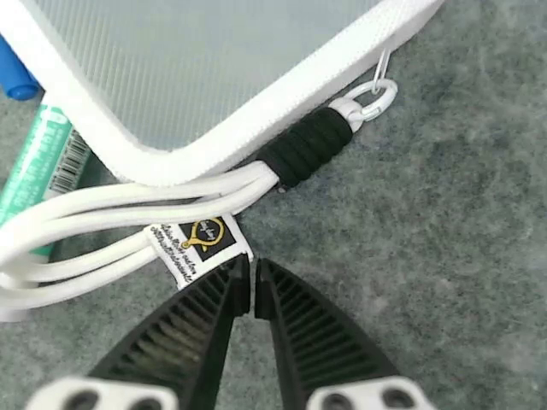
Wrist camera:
<question>Tell me the distance between the camera and the spot at (518, 160). [cm]</question>
<answer>About 14.5 cm.</answer>
<question>Tell me the distance from the viewpoint to the spot at (468, 45). [cm]</question>
<answer>About 15.2 cm.</answer>
<question>Pick the nearer of the spot at (249, 380) and the spot at (197, 363).</question>
<answer>The spot at (197, 363).</answer>
<question>I'd like to know how much farther the spot at (326, 213) is than the spot at (337, 310) from where the camera is. [cm]</question>
<answer>About 3.8 cm.</answer>
<question>Could you estimate how far the spot at (216, 128) is from the camera in cm?</question>
<answer>About 12.0 cm.</answer>
<question>what is distance between the spot at (197, 363) and the spot at (468, 45)
[cm]</question>
<answer>About 15.0 cm.</answer>
